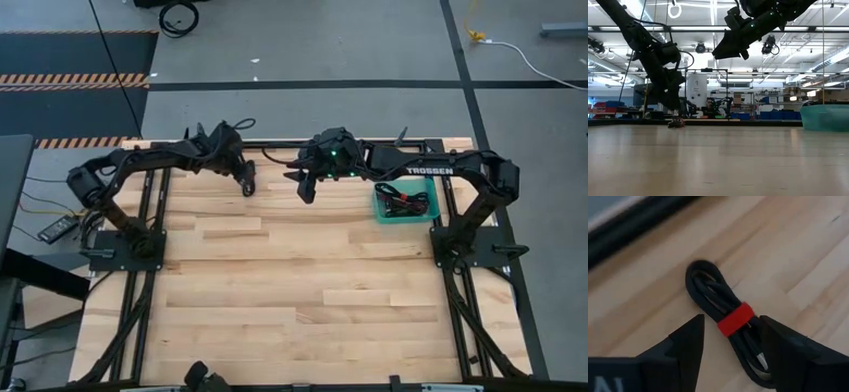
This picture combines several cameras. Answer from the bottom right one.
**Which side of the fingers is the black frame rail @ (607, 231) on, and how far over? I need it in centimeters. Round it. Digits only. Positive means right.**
-10

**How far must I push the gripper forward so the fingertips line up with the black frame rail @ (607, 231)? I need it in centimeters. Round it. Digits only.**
6

